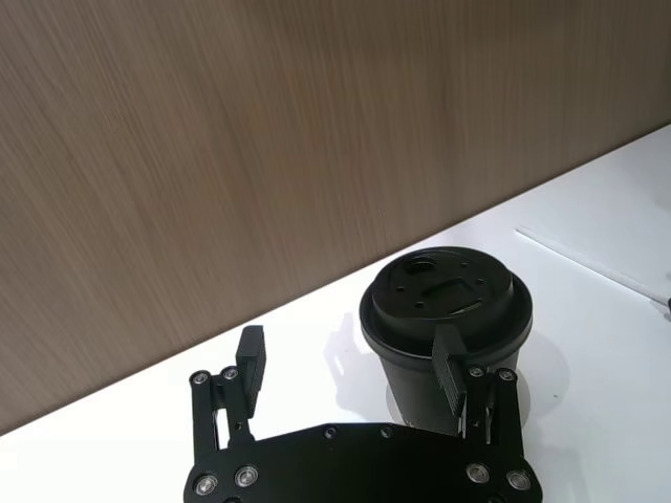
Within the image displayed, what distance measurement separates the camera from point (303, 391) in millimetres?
313

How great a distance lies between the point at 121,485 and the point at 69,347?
0.422 feet

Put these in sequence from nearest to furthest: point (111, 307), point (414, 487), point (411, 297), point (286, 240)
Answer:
point (414, 487) → point (411, 297) → point (111, 307) → point (286, 240)

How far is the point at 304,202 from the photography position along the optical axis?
0.39m

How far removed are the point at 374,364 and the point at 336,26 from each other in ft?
0.91

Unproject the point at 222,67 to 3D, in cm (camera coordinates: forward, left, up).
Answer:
(31.5, 8.6, 14.3)

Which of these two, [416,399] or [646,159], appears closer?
[416,399]

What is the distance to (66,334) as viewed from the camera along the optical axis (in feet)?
1.11

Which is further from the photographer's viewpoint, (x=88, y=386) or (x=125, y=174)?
(x=88, y=386)

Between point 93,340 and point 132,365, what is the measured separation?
4.3cm

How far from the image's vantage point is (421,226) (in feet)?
1.54

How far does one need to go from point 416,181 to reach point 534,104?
17.7 centimetres

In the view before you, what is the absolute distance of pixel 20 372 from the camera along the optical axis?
33.2cm

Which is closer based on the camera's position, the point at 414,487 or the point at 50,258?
the point at 414,487

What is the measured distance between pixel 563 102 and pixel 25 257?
57.3 centimetres

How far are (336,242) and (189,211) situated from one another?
0.15m

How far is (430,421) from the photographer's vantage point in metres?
0.22

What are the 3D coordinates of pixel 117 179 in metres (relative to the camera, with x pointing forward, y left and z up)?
(0.312, 0.165, 0.056)

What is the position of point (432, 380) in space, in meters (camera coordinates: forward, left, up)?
(0.194, -0.046, -0.060)

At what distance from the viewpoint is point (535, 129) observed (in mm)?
492

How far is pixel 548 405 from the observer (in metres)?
0.26

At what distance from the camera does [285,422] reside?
0.957ft

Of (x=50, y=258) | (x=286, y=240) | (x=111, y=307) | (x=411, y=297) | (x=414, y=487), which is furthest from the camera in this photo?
(x=286, y=240)
